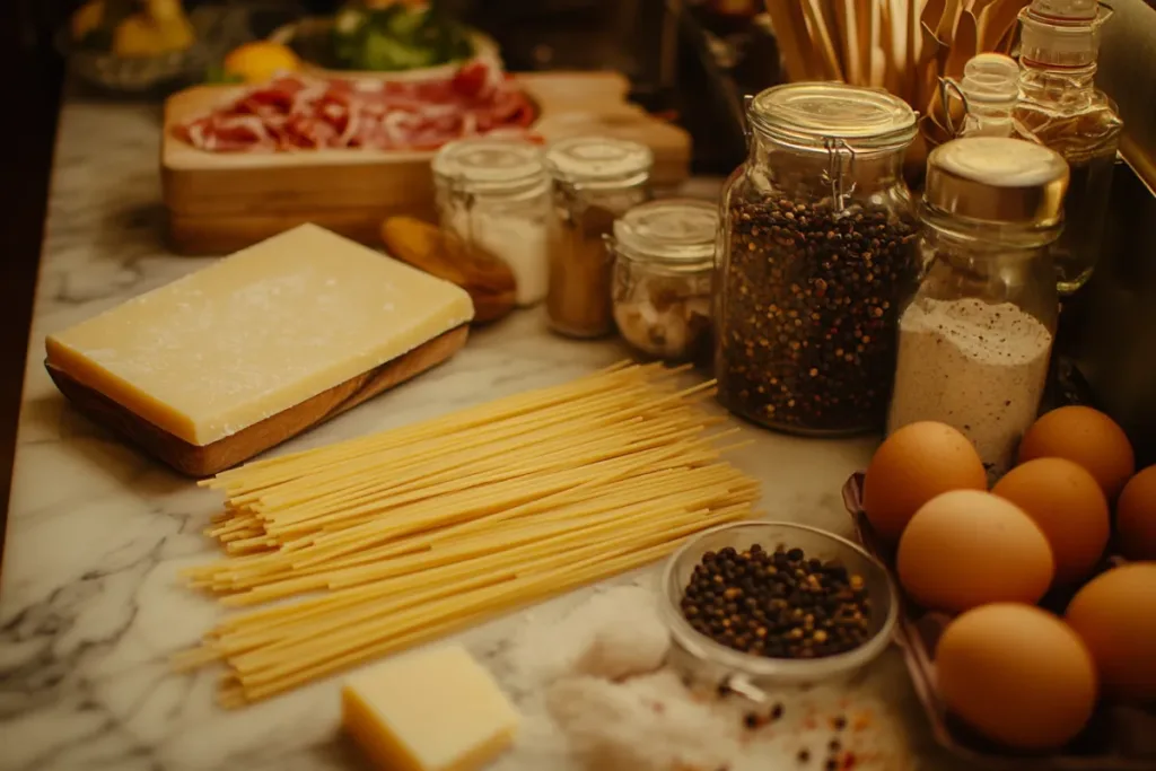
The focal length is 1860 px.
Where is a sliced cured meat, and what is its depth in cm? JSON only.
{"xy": [364, 114], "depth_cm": 111.2}
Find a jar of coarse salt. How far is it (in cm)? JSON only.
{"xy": [982, 294], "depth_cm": 79.7}
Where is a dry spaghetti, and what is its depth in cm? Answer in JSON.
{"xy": [458, 523], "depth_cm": 81.6}
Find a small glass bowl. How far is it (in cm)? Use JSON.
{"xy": [767, 667], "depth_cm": 70.3}
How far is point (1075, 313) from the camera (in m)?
0.894
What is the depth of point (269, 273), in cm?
94.9
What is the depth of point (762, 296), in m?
0.851
